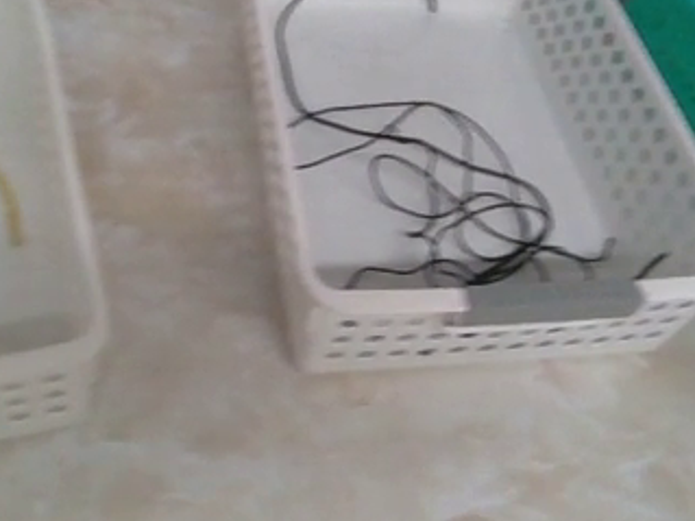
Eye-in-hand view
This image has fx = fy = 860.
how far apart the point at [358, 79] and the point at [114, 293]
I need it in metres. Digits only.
0.209
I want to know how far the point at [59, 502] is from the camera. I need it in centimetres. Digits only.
35.0
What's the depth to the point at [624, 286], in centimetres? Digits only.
36.6
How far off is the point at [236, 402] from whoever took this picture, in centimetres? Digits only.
39.2
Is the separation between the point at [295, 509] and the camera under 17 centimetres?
No
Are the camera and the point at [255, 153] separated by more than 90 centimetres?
No
